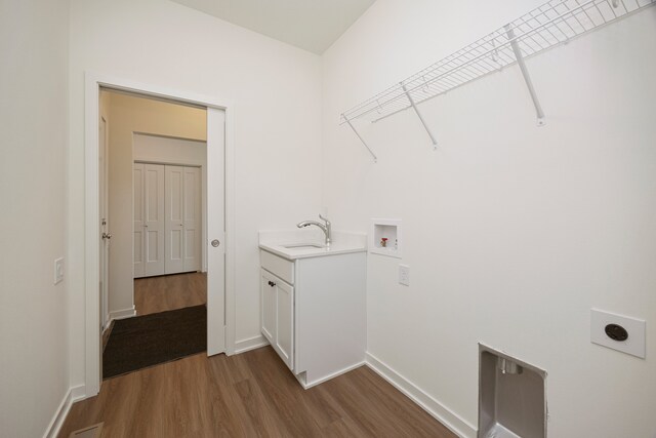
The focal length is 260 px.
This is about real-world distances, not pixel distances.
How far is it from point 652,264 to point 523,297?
41 centimetres

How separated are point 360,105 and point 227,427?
2224 millimetres

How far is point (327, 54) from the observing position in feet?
8.04

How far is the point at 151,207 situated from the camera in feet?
14.3

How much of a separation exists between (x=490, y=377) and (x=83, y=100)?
2843mm

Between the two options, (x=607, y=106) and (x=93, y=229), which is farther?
(x=93, y=229)

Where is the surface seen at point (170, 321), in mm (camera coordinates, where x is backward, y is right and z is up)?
(-2697, -1636, -1066)

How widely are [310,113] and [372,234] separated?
1343 millimetres

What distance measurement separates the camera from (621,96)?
882mm

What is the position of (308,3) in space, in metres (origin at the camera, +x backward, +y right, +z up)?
(-1.90, -0.15, 1.58)

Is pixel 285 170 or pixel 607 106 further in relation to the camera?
pixel 285 170

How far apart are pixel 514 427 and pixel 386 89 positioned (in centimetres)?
199

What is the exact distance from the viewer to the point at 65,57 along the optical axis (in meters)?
1.54

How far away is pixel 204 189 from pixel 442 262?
4.34 metres

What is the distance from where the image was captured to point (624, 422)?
89cm

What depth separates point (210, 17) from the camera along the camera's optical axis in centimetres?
203

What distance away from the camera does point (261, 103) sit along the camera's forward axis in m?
2.23

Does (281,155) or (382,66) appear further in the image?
(281,155)

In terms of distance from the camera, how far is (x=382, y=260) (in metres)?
1.85

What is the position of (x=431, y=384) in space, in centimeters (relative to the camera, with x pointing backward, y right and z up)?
(-153, 61, -97)

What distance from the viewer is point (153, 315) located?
9.35 feet

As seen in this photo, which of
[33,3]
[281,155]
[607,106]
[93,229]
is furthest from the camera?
[281,155]

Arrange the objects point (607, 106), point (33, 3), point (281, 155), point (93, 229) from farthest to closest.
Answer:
point (281, 155), point (93, 229), point (33, 3), point (607, 106)
